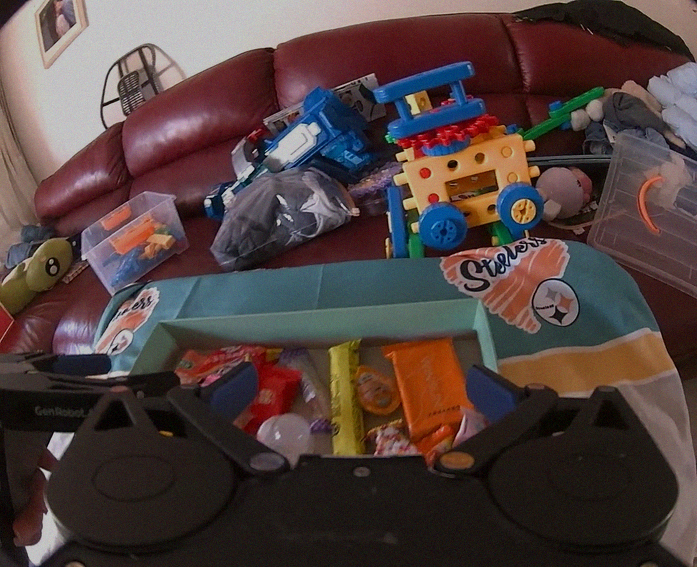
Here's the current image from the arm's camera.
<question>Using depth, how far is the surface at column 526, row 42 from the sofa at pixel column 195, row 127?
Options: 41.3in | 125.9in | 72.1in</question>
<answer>41.3in</answer>
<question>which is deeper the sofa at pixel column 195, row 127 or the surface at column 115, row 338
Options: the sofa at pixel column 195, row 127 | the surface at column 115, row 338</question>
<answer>the sofa at pixel column 195, row 127</answer>
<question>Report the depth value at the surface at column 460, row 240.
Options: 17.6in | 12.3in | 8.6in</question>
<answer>17.6in</answer>
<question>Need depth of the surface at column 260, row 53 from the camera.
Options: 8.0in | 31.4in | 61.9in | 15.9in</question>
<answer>31.4in</answer>
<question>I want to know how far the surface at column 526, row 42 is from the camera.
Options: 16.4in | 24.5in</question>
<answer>24.5in</answer>
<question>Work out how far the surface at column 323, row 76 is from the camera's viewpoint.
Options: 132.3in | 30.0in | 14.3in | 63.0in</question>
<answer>30.0in</answer>
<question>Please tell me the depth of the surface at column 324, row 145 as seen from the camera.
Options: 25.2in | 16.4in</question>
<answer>25.2in</answer>
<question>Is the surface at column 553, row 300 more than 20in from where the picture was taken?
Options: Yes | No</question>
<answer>No</answer>
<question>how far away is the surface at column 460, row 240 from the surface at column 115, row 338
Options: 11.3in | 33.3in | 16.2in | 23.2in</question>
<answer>23.2in</answer>
